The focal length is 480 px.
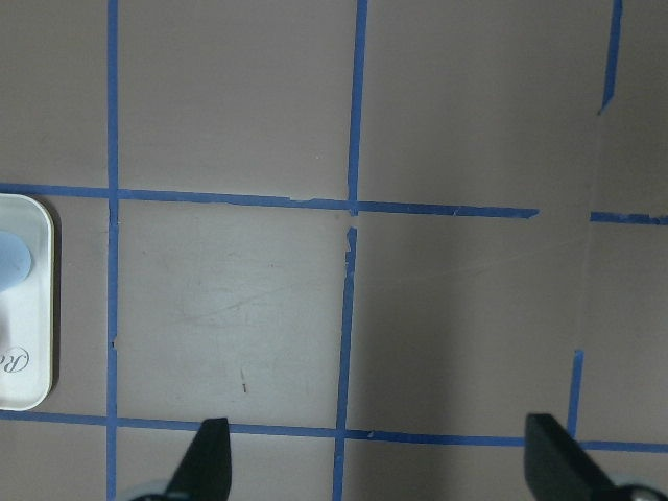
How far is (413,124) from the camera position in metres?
0.475

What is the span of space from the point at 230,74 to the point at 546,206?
338mm

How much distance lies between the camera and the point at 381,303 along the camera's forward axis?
49.4 centimetres

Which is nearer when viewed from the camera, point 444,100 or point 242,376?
point 444,100

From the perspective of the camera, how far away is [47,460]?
1.688 ft

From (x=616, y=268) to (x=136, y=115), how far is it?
504mm

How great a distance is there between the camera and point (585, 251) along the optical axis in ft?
1.599

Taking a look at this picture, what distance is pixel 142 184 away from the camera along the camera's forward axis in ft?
1.586

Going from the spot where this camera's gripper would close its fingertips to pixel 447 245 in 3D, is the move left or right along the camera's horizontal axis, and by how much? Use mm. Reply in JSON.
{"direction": "right", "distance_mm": 99}

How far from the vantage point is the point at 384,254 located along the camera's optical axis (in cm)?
48.9

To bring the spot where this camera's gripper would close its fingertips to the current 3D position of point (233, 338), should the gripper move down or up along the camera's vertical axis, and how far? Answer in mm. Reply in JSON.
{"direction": "down", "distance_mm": 31}

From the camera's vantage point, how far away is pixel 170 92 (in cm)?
47.3

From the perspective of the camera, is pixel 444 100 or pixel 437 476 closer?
pixel 444 100

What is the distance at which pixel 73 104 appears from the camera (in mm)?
475

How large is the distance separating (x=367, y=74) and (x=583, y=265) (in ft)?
0.946

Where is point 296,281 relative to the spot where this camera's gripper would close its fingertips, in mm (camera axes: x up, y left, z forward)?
(28, 53, 332)

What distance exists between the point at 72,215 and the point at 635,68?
57.4 centimetres

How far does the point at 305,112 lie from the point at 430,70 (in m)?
0.128

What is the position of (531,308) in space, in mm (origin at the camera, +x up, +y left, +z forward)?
(-57, -199, 494)

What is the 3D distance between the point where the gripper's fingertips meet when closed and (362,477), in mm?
398

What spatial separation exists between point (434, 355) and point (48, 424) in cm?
41.3

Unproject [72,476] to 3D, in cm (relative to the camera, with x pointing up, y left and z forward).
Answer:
(-24.0, 28.3, 51.6)

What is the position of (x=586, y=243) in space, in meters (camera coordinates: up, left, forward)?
(0.009, -0.251, 0.487)

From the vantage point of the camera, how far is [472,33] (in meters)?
0.466

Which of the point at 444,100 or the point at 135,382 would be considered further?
the point at 135,382
